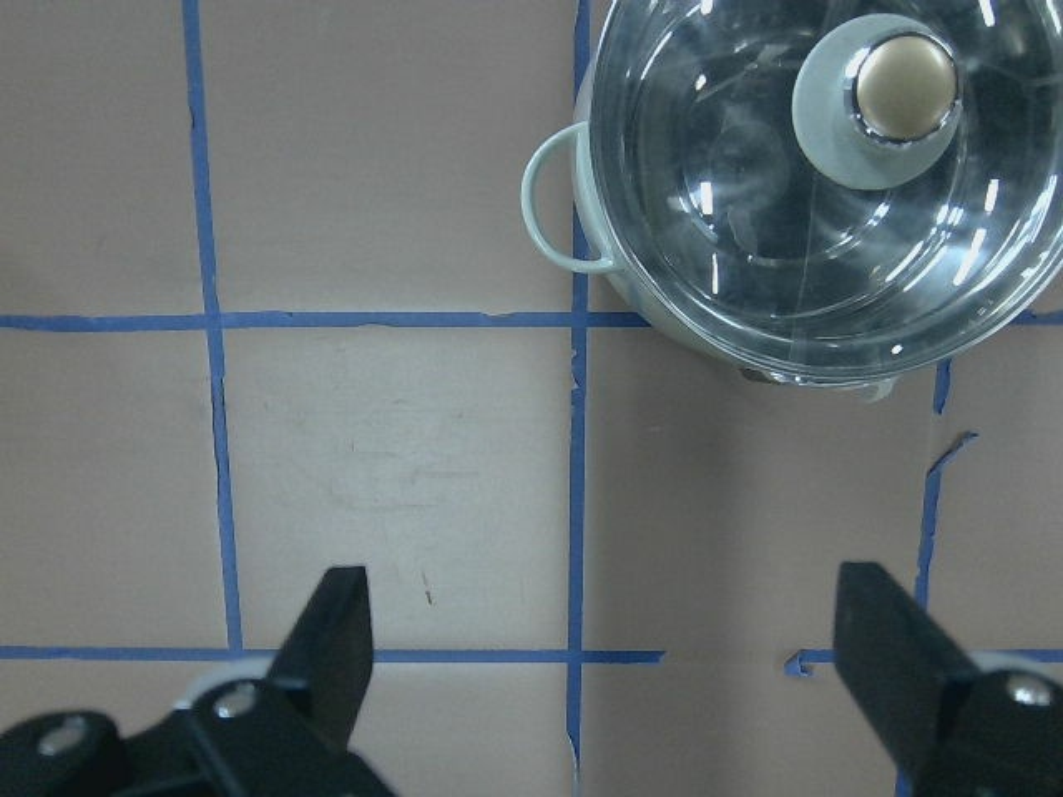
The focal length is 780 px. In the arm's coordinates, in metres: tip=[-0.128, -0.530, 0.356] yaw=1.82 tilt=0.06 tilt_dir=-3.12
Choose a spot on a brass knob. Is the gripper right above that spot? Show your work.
Brass knob: at (906, 82)
Spot straight below the gripper: (568, 374)
Offset right in the picture ~ 0.126 m
Offset up in the picture ~ 0.134 m
Picture right, in the arm's axes = (cos(yaw), sin(yaw)) = (cos(1.82), sin(1.82)) = (-0.247, 0.969)
Picture up, in the arm's axes = (-sin(yaw), cos(yaw)) = (-0.969, -0.247)
Move = offset right * picture right + offset up * picture up = 0.126 * (-0.247, 0.969) + 0.134 * (-0.969, -0.247) = (-0.161, 0.089) m
New position = tip + move = (-0.128, -0.530) + (-0.161, 0.089) = (-0.289, -0.441) m
Length of the move = sqrt((-0.161)**2 + 0.089**2) = 0.184 m
Lined up (within 0.02 m)? 0.184 >= 0.02, so no
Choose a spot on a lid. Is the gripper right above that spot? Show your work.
Lid: at (799, 236)
Spot straight below the gripper: (568, 374)
Offset right in the picture ~ 0.132 m
Offset up in the picture ~ 0.084 m
Picture right, in the arm's axes = (cos(yaw), sin(yaw)) = (cos(1.82), sin(1.82)) = (-0.247, 0.969)
Picture up, in the arm's axes = (-sin(yaw), cos(yaw)) = (-0.969, -0.247)
Move = offset right * picture right + offset up * picture up = 0.132 * (-0.247, 0.969) + 0.084 * (-0.969, -0.247) = (-0.114, 0.107) m
New position = tip + move = (-0.128, -0.530) + (-0.114, 0.107) = (-0.242, -0.423) m
Length of the move = sqrt((-0.114)**2 + 0.107**2) = 0.156 m
Lined up (within 0.02 m)? 0.156 >= 0.02, so no
